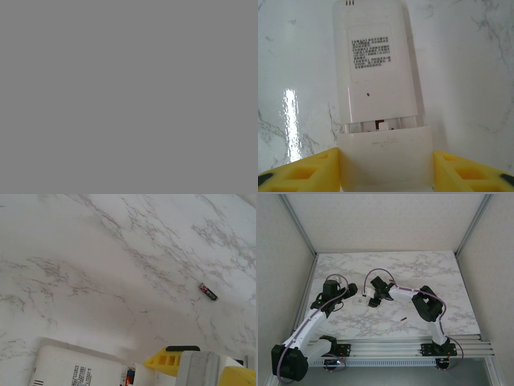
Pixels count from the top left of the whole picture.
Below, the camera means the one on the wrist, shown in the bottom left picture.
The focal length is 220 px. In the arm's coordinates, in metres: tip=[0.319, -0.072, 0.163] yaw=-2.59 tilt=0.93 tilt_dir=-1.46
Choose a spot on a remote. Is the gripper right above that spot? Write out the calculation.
Remote: pixel (76, 376)
Going straight down, the gripper lands at: (37, 373)
Gap right in the picture ≈ 0.039 m
Gap up in the picture ≈ -0.003 m
Picture right, in the arm's axes = (cos(yaw), sin(yaw)) = (cos(-2.59), sin(-2.59)) = (-0.852, -0.524)
Picture up, in the arm's axes = (-sin(yaw), cos(yaw)) = (0.524, -0.852)
Move = gap right × picture right + gap up × picture up = 0.039 × (-0.852, -0.524) + (-0.003) × (0.524, -0.852) = (-0.035, -0.018) m
New position = tip + move = (0.319, -0.072) + (-0.035, -0.018) = (0.284, -0.090) m
Distance to move = √((-0.035)² + (-0.018)²) = 0.039 m
Lined up (within 0.02 m)? 0.039 ≥ 0.02, so no
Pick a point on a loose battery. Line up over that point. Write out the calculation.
Loose battery: pixel (207, 292)
Going straight down, the gripper lands at: (37, 373)
Gap right in the picture ≈ 0.273 m
Gap up in the picture ≈ 0.137 m
Picture right, in the arm's axes = (cos(yaw), sin(yaw)) = (cos(-2.59), sin(-2.59)) = (-0.852, -0.524)
Picture up, in the arm's axes = (-sin(yaw), cos(yaw)) = (0.524, -0.852)
Move = gap right × picture right + gap up × picture up = 0.273 × (-0.852, -0.524) + 0.137 × (0.524, -0.852) = (-0.161, -0.260) m
New position = tip + move = (0.319, -0.072) + (-0.161, -0.260) = (0.158, -0.332) m
Distance to move = √((-0.161)² + (-0.260)²) = 0.306 m
Lined up already (within 0.02 m)? 0.306 ≥ 0.02, so no
